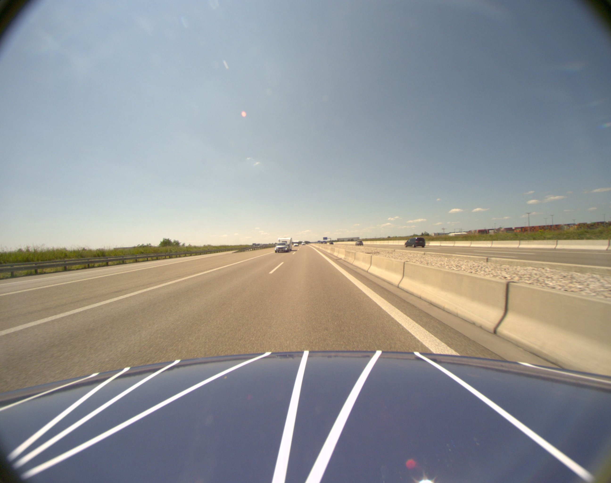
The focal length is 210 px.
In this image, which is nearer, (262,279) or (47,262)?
(262,279)

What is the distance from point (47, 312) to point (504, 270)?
1215 cm

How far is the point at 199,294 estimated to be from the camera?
285 inches

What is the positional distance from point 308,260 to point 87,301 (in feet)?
46.7

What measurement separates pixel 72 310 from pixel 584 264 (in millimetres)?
20952

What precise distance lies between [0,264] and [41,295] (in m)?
15.0

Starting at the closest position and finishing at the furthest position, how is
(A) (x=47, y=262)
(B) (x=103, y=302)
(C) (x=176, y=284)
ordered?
(B) (x=103, y=302) < (C) (x=176, y=284) < (A) (x=47, y=262)

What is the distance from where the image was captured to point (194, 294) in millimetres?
7183

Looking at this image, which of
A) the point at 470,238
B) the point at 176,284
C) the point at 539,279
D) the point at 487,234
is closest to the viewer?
the point at 539,279

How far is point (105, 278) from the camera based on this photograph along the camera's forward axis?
11.6 meters

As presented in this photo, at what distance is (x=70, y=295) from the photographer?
764 centimetres

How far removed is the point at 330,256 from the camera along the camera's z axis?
2263cm

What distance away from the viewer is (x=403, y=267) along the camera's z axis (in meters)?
6.82

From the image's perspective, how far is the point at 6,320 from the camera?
17.0ft

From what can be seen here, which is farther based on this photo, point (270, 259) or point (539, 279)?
point (270, 259)

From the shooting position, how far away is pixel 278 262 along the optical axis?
1775cm

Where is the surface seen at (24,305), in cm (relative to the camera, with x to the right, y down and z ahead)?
(-846, 185, 642)

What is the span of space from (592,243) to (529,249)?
4.48 metres

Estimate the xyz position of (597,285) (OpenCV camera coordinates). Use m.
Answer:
(5.11, 0.74, 3.78)

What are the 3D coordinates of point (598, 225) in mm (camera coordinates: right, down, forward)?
(27493, -1761, 20210)

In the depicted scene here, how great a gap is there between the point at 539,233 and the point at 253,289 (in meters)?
34.8

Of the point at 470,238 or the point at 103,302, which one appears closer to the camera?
the point at 103,302

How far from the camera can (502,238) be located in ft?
96.8
